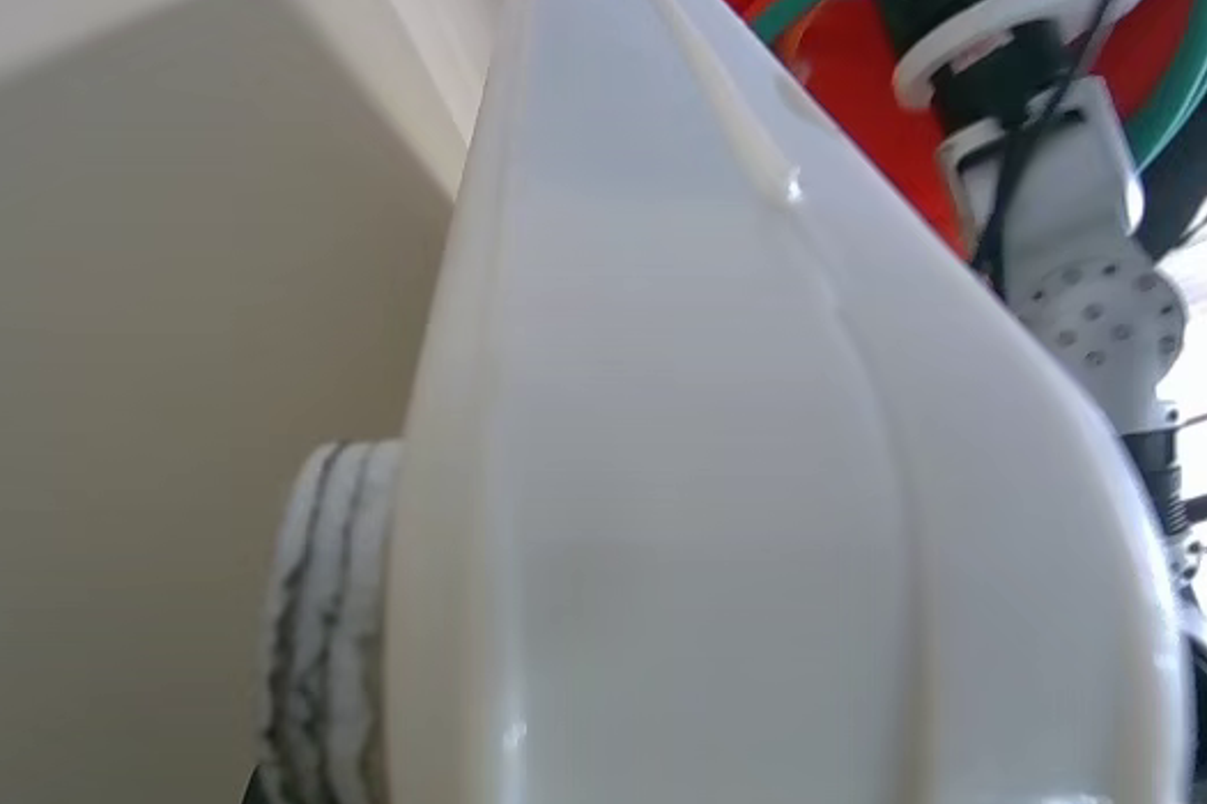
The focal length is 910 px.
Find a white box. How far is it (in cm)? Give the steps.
Pixel: (755, 554)
Opposite edges: (394, 507), (1148, 507)
Apparent size = 1148 - 394 = 754 px
True size ≈ 5.7 cm
Depth = focal length * true size / apparent size = 910 * 5.7 / 754 = 6.9 cm
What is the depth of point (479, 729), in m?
0.063
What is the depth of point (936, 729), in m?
0.063
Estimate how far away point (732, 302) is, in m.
0.073
